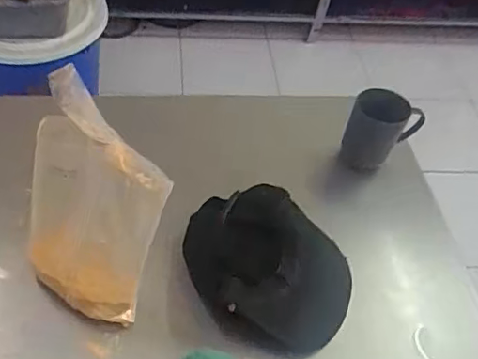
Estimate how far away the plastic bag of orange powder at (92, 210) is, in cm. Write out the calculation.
Edges: (68, 64), (125, 325)
Physical size ≈ 29.2 cm
Size in the image = √((125 − 68)² + (325 − 64)²) = 267 px
Focal length ≈ 530 px
Depth = focal length × physical size / size in the image = 530 × 29.2 / 267 = 58.0 cm
